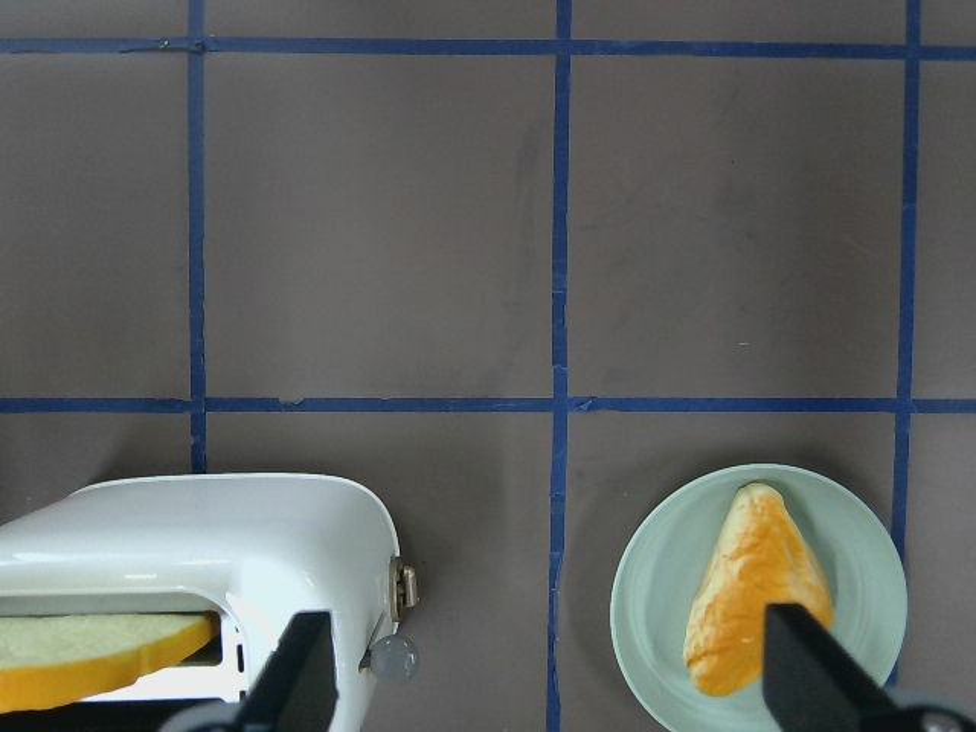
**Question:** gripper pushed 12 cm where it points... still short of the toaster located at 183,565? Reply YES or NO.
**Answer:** YES

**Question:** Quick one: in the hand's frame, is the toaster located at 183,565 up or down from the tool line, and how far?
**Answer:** down 4.7 cm

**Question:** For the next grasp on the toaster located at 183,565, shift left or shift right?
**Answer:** left

